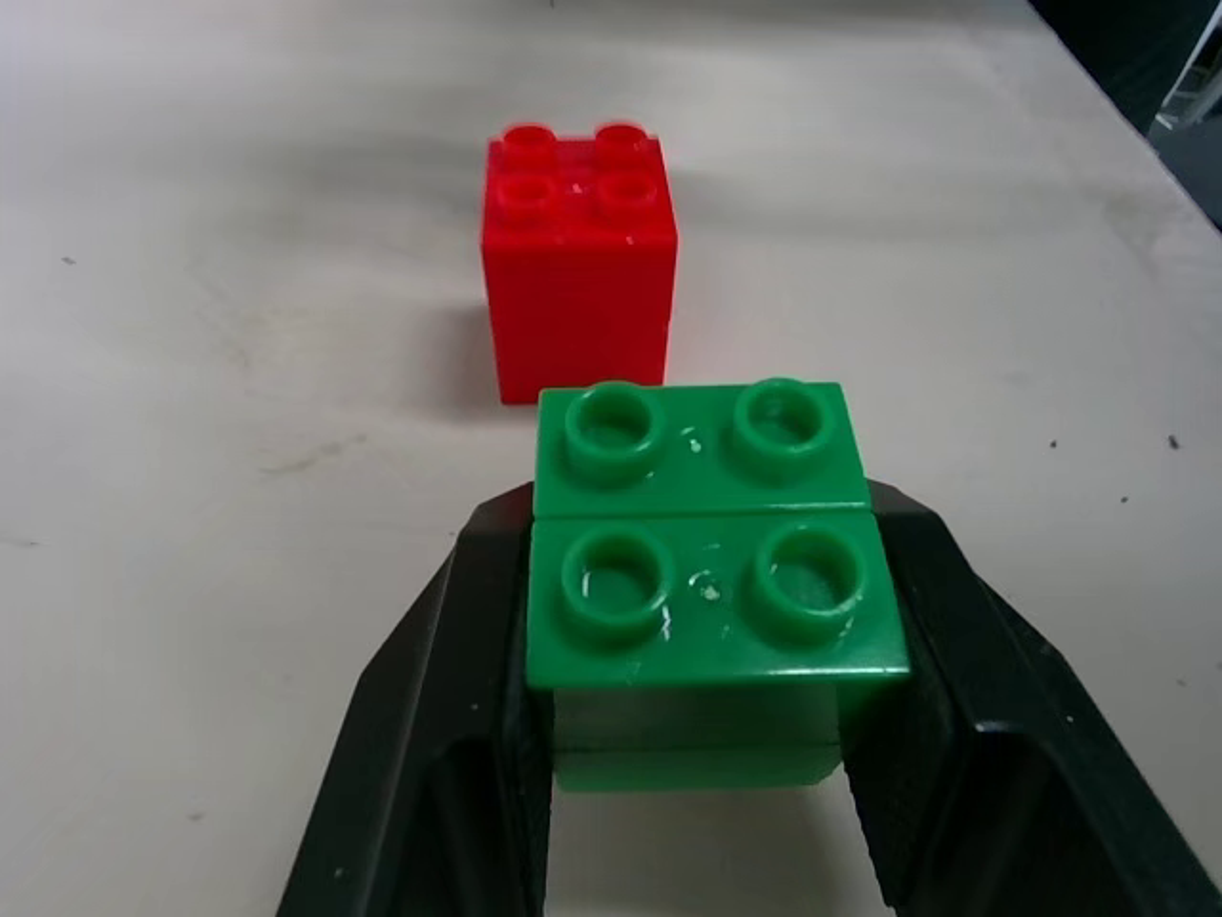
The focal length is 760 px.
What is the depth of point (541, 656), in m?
0.07
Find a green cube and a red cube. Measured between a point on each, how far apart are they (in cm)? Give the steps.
Green cube: pixel (715, 616), depth ≈ 6.5 cm
Red cube: pixel (579, 243), depth ≈ 11.6 cm
Offset in the image plane ≈ 4.9 cm
Depth offset = 11.6 - 6.5 = 5.1 cm
Total distance = sqrt(offset in the image plane^2 + depth offset^2) = sqrt(4.9^2 + 5.1^2) = 7.1 cm
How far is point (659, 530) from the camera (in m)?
0.07
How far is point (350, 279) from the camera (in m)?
0.16
